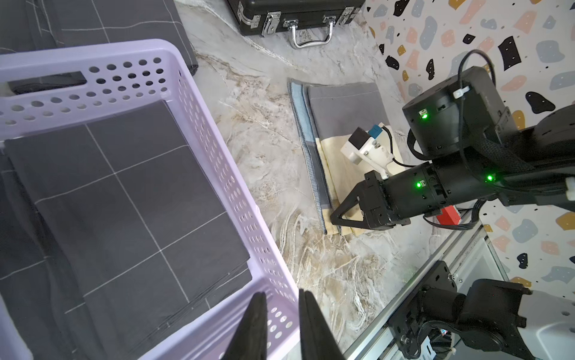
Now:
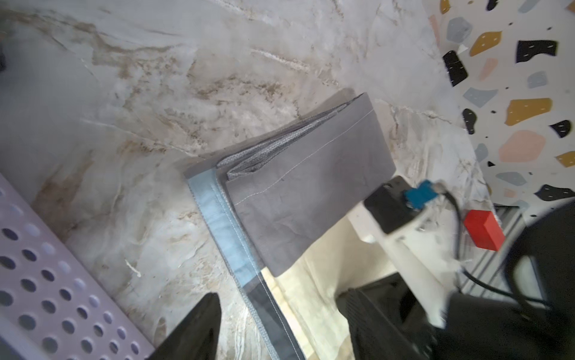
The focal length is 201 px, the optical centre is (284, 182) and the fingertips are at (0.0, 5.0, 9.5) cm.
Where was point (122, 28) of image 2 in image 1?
[239, 66]
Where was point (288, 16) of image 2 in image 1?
[315, 70]
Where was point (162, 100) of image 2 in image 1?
[253, 99]
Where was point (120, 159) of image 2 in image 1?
[232, 122]
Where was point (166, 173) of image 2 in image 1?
[252, 133]
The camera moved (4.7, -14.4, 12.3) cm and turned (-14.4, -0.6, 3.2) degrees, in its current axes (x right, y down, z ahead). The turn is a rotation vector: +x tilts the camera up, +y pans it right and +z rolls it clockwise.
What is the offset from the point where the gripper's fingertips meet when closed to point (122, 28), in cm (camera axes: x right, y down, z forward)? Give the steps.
In image 1: (239, 66)
Lens distortion: small
With the camera's turn undone = (239, 66) rotated by (14.4, 0.6, -3.2) degrees = (223, -11)
Disparity in x = 223 - 122 = 101 px
Pixels from centre = 223 - 284 = -61 px
Depth = (focal length · move right - pixels from centre · move ahead) / disparity = (201 · 4.7 - (-61) · 12.3) / 101 = (944.7 - (-750.3)) / 101 = 1695 / 101 = 16.8 cm
Right of the camera ≈ -13.5 cm
Down from the camera ≈ -12.1 cm
Offset = (right, down, depth) - fingertips = (-13.5, -12.1, 16.8) - (0.0, 5.0, 9.5) = (-13.5, -17.1, 7.3) cm
Between the fingers? no
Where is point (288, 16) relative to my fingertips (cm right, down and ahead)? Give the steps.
In image 1: (315, 70)
Lens distortion: small, but non-square pixels can throw off triangulation
Estimated depth ≈ 22.1 cm
Right of the camera ≈ 0.4 cm
Down from the camera ≈ -17.1 cm
Offset = (right, down, depth) - fingertips = (0.4, -17.1, 22.1) - (0.0, 5.0, 9.5) = (0.4, -22.1, 12.6) cm
Between the fingers? no
